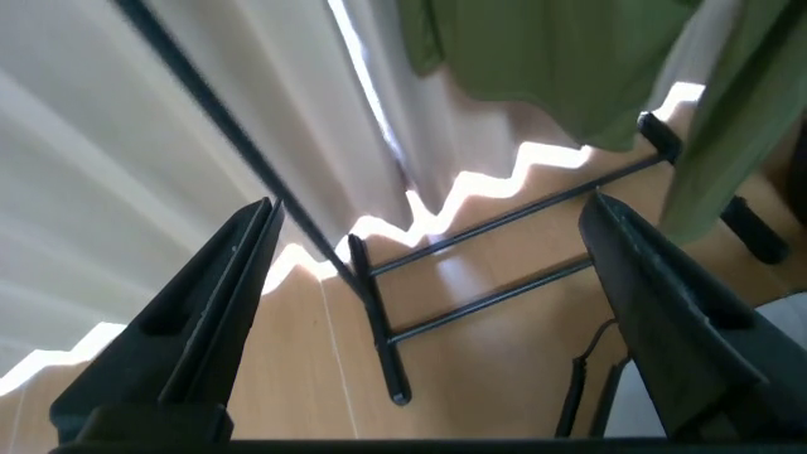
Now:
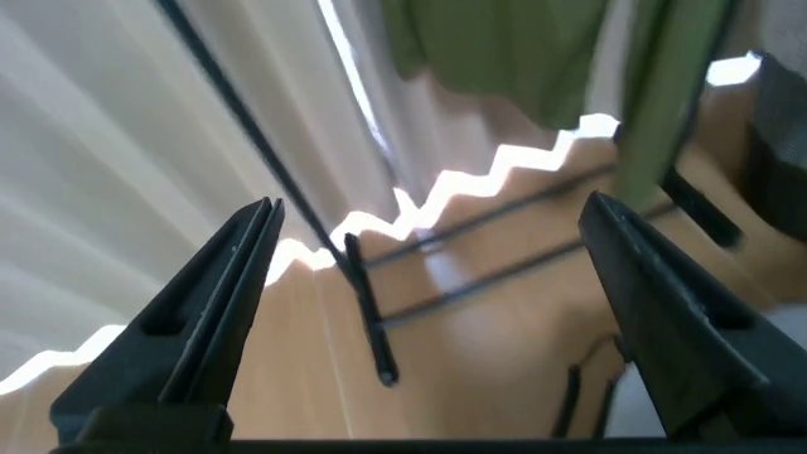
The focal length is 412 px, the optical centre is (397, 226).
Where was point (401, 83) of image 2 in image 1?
[415, 80]
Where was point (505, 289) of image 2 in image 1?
[524, 302]
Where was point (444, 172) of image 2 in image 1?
[462, 173]
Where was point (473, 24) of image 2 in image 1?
[509, 24]
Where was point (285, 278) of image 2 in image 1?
[287, 283]
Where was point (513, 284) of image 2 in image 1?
[533, 297]
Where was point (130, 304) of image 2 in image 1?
[123, 309]
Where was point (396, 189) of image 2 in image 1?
[409, 193]
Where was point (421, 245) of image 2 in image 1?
[433, 250]
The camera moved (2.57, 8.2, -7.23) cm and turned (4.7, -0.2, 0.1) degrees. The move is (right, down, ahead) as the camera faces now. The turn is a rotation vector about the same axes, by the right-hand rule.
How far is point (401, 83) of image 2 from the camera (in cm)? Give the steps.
Match in image 1: (415, 80)
Lens distortion: small
Corrected for the turn = (415, 80) rotated by (-4.7, 0.2, -0.1) degrees = (416, 117)
Parallax in y = 117 - 83 = 34 px
Pixels from centre = 117 - 226 = -109 px
Depth = (focal length * move down - pixels from centre * move ahead) / parallax = (412 * 8.2 - (-109) * (-7.23)) / 34 = (3378.4 - 788.07) / 34 = 2590.33 / 34 = 76.2 cm
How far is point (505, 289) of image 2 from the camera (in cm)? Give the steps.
Match in image 1: (524, 302)
Lens distortion: small
Corrected for the turn = (524, 302) rotated by (-4.7, 0.2, -0.1) degrees = (528, 337)
Parallax in y = 337 - 289 = 48 px
Pixels from centre = 337 - 226 = 111 px
Depth = (focal length * move down - pixels from centre * move ahead) / parallax = (412 * 8.2 - 111 * (-7.23)) / 48 = (3378.4 - (-802.53)) / 48 = 4180.93 / 48 = 87.1 cm
